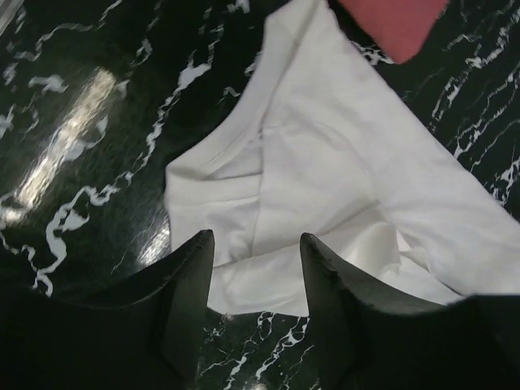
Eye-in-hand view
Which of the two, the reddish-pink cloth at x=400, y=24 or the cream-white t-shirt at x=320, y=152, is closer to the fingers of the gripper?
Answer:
The cream-white t-shirt.
